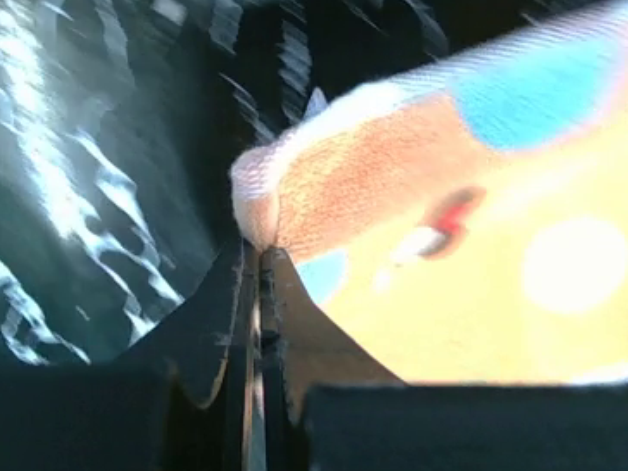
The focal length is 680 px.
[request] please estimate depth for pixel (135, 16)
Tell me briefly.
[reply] The depth at pixel (135, 16) is 22.1 cm.
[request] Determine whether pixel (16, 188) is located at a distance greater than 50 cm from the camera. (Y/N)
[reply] N.
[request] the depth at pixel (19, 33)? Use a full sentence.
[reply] In this image, the depth of pixel (19, 33) is roughly 21.5 cm.
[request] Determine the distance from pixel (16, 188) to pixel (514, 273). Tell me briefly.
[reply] The distance of pixel (16, 188) from pixel (514, 273) is about 19.1 cm.
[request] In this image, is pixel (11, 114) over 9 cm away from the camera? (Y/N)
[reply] Y.
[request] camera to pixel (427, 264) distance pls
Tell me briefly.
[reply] The camera sees pixel (427, 264) at a depth of 25.7 cm.
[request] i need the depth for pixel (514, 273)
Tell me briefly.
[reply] The depth at pixel (514, 273) is 26.9 cm.
